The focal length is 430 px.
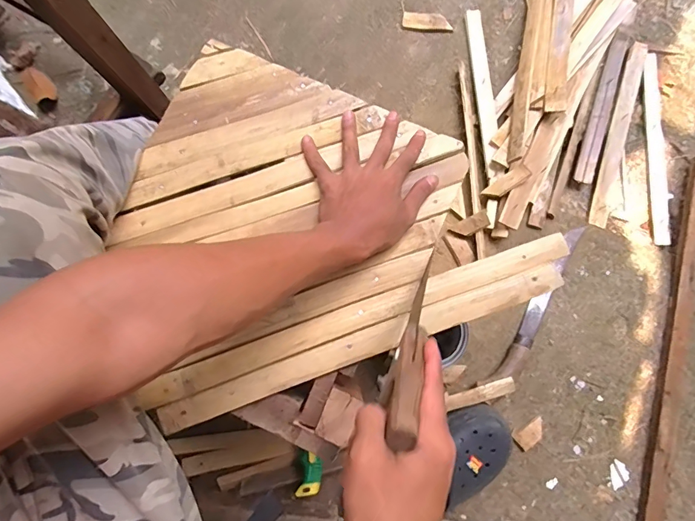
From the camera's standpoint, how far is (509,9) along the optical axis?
0.859m

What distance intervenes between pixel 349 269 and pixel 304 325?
0.254 ft

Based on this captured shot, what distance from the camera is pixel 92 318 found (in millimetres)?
228

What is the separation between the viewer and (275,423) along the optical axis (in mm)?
452

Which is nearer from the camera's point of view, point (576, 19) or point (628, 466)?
point (628, 466)

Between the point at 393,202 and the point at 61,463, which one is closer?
the point at 61,463

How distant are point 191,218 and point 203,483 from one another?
481 millimetres

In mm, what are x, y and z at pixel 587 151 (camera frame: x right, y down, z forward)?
(460, -209, 820)

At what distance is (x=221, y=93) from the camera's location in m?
0.502

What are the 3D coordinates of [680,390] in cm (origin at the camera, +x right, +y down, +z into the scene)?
(55.8, 21.7, 71.5)

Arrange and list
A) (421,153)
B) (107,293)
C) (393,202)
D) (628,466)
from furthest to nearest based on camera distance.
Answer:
1. (628,466)
2. (421,153)
3. (393,202)
4. (107,293)

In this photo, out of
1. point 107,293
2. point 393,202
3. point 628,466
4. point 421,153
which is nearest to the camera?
point 107,293

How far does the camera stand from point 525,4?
2.800ft

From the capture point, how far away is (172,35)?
2.807ft

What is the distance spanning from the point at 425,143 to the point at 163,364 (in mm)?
368

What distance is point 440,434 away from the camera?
11.20 inches

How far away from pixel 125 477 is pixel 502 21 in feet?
3.166

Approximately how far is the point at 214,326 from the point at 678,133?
3.135 feet

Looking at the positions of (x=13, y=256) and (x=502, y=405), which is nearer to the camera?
(x=13, y=256)

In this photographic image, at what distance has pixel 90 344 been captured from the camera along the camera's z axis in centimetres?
22.2

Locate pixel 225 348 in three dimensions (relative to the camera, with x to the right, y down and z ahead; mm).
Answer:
(-131, 94, 457)

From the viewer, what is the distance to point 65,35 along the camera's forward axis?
0.534 metres

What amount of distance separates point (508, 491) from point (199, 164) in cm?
69.0
